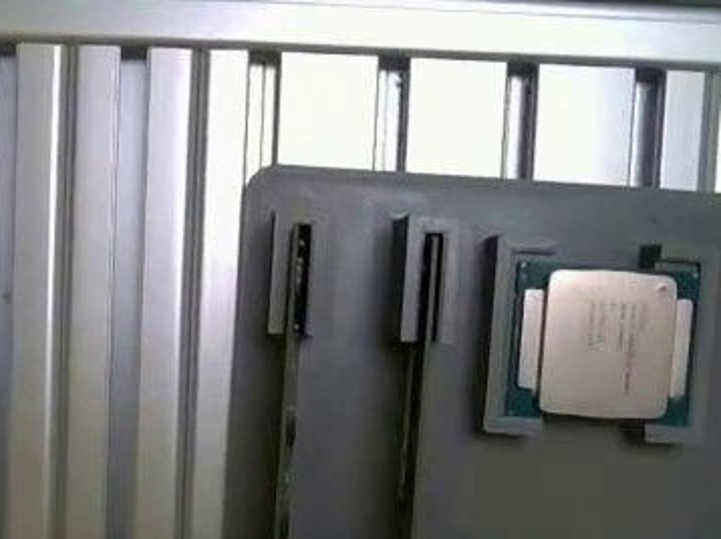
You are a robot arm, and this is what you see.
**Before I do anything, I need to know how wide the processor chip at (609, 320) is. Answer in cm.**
3.8 centimetres

